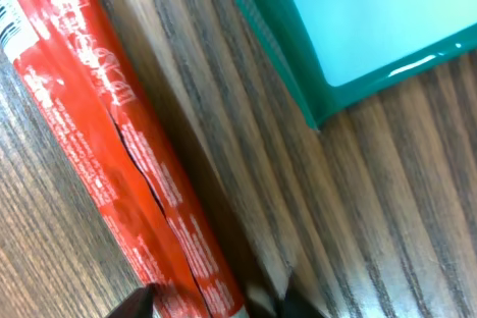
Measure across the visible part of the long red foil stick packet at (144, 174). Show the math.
True size ≈ 2.5 cm
Edges: (95, 202), (176, 157)
Size in the image = √((176 − 95)² + (202 − 157)²) = 93 px
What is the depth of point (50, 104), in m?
0.08
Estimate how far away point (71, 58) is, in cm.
7.8
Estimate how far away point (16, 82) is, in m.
0.10
